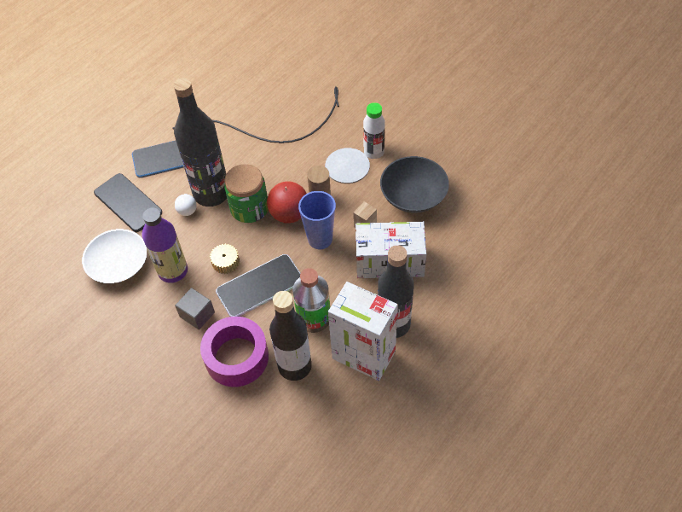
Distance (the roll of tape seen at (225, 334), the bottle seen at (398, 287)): 0.3 metres
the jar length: 0.1 metres
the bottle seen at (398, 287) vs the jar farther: The jar
